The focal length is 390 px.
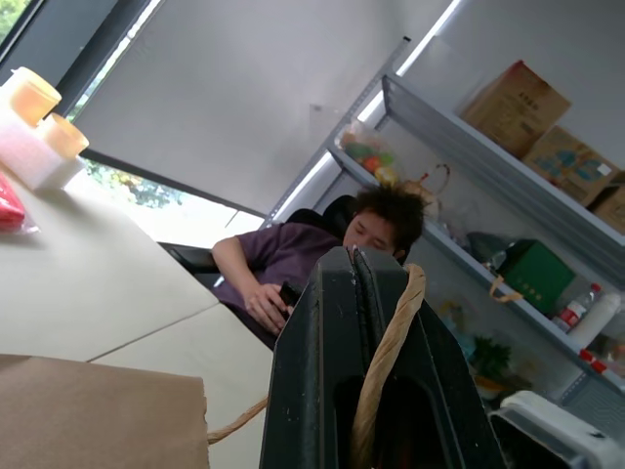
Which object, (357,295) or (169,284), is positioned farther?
(169,284)

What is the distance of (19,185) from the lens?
0.521 metres

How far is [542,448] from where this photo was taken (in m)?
0.160

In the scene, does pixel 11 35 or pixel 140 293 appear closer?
pixel 140 293

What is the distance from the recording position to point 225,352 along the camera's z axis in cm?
55.9

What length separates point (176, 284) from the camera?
0.621 meters

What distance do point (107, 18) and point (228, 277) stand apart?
69.4 centimetres

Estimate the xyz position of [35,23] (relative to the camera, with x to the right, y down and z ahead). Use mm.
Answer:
(-628, -477, 855)

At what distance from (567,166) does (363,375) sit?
1715 mm

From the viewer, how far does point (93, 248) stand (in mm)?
530

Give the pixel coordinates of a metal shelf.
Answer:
(488, 146)

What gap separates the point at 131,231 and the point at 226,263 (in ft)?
1.522

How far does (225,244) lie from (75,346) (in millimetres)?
817

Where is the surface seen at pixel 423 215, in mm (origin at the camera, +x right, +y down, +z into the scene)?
(325, -57, 1138)

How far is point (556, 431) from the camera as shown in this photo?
0.158 metres

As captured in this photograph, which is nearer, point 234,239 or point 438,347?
point 438,347

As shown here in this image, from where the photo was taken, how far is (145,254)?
2.075ft

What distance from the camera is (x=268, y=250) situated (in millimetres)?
1209
